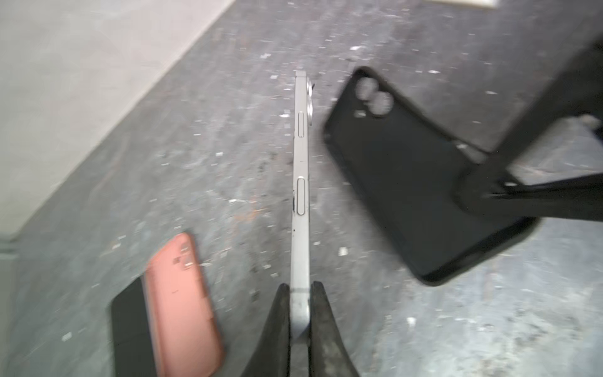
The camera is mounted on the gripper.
Going straight from the black phone case at (401, 182) to the silver phone at (301, 182) covers 10.6 cm.
The depth of the silver phone at (301, 182) is 8.7 cm.
The black phone case at (401, 182) lies at roughly 16.0 cm from the camera.
The distance from the camera to the surface at (356, 300) is 18.7 cm.
The depth of the surface at (55, 267) is 37.6 cm.
Of the surface at (419, 62) and the surface at (488, 217), the one farther from the camera is the surface at (419, 62).
A string stretched from the surface at (55, 267) to the surface at (488, 217) would measure 61.8 cm.
Looking through the camera, the surface at (75, 207) is about 41.6 cm away.
